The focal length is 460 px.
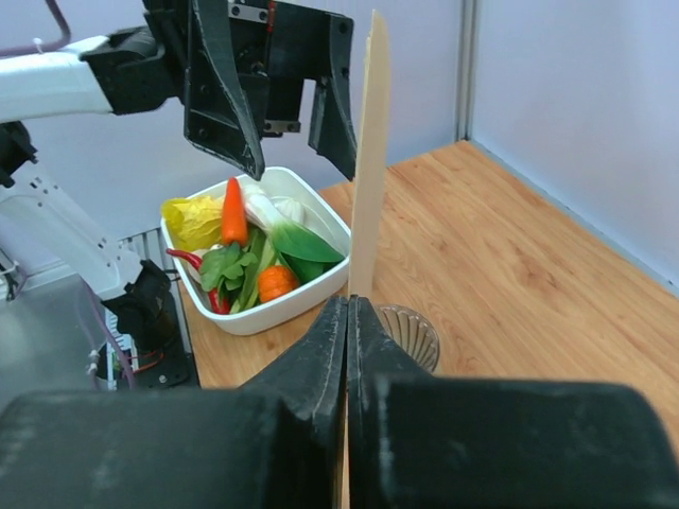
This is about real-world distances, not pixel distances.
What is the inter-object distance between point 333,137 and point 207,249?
1.763 ft

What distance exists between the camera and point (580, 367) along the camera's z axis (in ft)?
2.026

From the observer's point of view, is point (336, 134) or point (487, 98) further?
point (487, 98)

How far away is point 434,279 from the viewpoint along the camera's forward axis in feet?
2.528

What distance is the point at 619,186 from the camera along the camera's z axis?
73.7 centimetres

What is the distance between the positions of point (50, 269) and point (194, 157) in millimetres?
363

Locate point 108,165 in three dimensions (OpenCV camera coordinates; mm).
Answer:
(-430, -166, 853)

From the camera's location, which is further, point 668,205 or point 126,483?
point 668,205

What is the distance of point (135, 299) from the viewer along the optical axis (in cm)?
63.2

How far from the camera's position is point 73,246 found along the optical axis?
0.573 metres

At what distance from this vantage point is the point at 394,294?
759 millimetres

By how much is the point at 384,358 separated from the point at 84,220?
23.53 inches

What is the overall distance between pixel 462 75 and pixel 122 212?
2.573 ft

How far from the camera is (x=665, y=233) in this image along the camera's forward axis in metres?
0.686

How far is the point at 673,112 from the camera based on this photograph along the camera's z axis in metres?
0.613

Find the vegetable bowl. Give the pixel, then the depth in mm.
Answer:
(270,311), 682 mm

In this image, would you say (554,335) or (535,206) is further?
(535,206)

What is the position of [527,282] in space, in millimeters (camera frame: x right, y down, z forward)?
(309, 46, 739)
